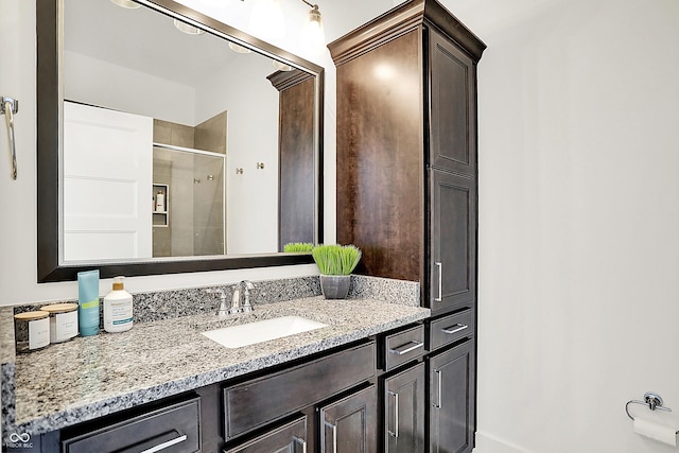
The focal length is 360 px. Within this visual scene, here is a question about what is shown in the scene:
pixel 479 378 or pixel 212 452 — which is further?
pixel 479 378

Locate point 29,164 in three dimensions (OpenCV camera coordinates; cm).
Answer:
(-92, -18, 107)

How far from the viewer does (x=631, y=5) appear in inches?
60.1

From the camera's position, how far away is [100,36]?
1249 millimetres

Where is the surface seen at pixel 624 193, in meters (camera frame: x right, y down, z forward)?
(1.22, -0.14, 1.54)

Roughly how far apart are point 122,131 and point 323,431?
4.06 feet

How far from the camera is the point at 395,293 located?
1.68 meters

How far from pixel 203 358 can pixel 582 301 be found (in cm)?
164

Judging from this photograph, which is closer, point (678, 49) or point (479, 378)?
point (678, 49)

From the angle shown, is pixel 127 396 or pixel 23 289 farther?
pixel 23 289

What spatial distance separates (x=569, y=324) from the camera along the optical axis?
1694mm

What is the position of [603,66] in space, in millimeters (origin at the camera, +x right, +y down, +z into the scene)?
(1170, -711, 1595)

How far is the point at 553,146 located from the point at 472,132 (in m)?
0.40

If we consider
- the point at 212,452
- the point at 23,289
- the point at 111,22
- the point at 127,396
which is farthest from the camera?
the point at 111,22

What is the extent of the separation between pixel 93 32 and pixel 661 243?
89.4 inches

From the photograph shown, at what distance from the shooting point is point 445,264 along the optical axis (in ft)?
5.54

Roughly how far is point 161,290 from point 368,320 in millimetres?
770

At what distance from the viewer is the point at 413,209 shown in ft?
5.31

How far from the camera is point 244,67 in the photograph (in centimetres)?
167

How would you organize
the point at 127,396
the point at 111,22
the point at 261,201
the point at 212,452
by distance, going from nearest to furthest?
the point at 127,396
the point at 212,452
the point at 111,22
the point at 261,201

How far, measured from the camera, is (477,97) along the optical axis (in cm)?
200

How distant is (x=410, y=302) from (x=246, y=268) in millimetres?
747

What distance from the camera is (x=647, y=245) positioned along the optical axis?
148 centimetres
